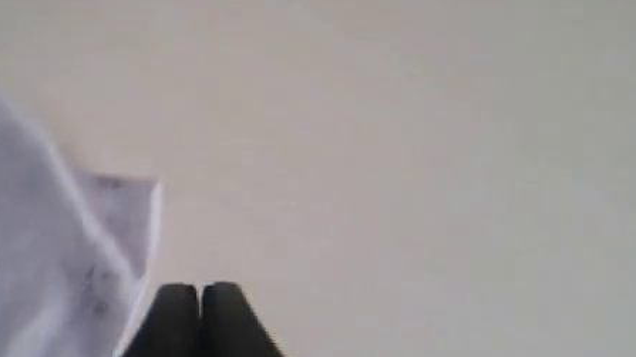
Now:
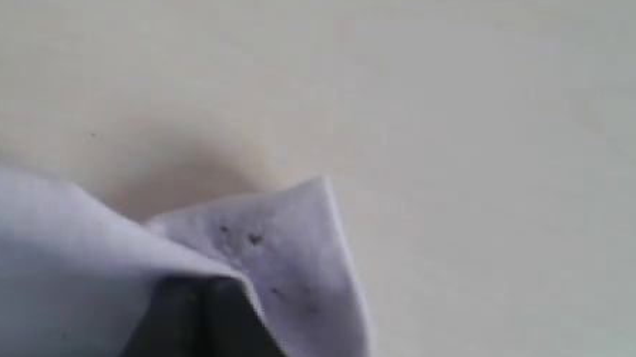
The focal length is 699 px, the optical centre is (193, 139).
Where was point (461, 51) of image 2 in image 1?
[296, 129]
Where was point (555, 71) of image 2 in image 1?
[329, 148]
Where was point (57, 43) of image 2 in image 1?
[138, 72]
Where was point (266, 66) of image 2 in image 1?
[219, 109]
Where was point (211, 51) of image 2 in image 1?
[198, 96]
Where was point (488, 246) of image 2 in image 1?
[289, 205]
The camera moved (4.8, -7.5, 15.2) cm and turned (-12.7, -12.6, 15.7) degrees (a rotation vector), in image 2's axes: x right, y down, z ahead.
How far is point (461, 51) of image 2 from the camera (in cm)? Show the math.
Match in image 1: (296, 129)
Lens distortion: small
With the camera's turn undone = (296, 129) rotated by (12.7, 12.6, -15.7) degrees = (436, -86)
Shift in y = -86 - 51 = -137 px
Pixels from centre = -86 - 139 = -225 px
Depth = (focal length × move down - pixels from centre × move ahead) / shift = (699 × (-7.5) - (-225) × 15.2) / (-137) = (-5242.5 - (-3420)) / (-137) = -1822.5 / (-137) = 13.3 cm
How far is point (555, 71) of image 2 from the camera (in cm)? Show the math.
Match in image 1: (329, 148)
Lens distortion: small
With the camera's turn undone = (329, 148) rotated by (12.7, 12.6, -15.7) degrees = (478, -77)
Shift in y = -77 - 71 = -148 px
Pixels from centre = -77 - 139 = -216 px
Depth = (focal length × move down - pixels from centre × move ahead) / shift = (699 × (-7.5) - (-216) × 15.2) / (-148) = (-5242.5 - (-3283.2)) / (-148) = -1959.3 / (-148) = 13.2 cm
